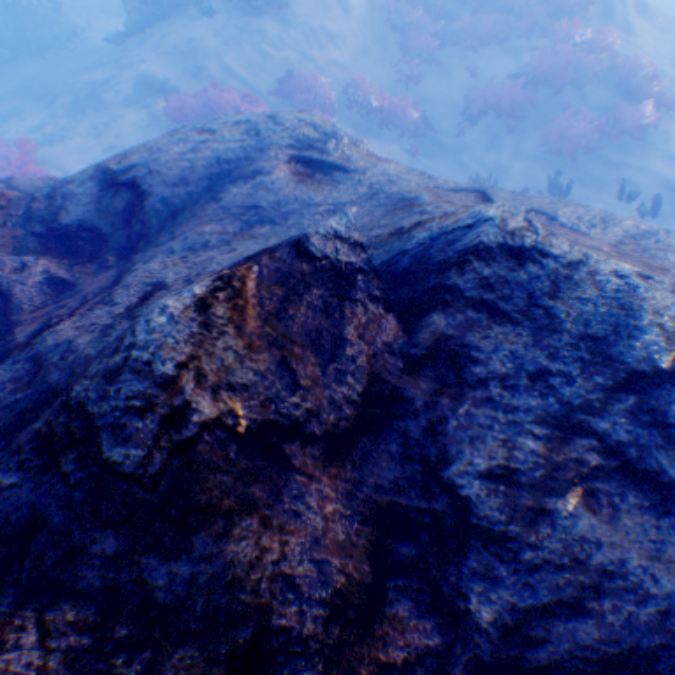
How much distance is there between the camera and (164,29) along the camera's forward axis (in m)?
16.7

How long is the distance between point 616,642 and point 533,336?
1.72 metres

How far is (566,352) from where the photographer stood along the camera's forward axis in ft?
11.8

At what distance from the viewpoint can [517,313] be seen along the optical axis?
12.0 feet

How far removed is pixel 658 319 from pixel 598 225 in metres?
2.55

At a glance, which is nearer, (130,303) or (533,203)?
(130,303)

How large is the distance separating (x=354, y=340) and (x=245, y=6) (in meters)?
16.8

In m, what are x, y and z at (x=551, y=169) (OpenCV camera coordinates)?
(5.77, -4.56, 14.70)

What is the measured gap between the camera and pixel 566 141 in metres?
14.6

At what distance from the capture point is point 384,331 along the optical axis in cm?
339

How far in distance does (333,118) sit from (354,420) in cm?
1369

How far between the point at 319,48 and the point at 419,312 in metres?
15.4

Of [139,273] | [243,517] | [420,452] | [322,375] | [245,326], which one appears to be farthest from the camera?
[139,273]

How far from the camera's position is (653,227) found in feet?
19.9

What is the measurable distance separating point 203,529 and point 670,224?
1409 cm

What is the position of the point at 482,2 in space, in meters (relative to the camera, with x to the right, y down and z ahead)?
(4.74, -10.93, 17.43)

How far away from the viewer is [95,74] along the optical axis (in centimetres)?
1659

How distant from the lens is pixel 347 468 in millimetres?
3302

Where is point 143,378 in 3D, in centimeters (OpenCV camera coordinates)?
(-82, 17, 244)

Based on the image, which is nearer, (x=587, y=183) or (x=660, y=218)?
(x=660, y=218)

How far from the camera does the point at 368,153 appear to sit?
655 centimetres

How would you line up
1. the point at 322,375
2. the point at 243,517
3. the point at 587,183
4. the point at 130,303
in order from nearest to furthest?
the point at 243,517 < the point at 322,375 < the point at 130,303 < the point at 587,183

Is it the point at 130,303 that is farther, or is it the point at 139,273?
the point at 139,273
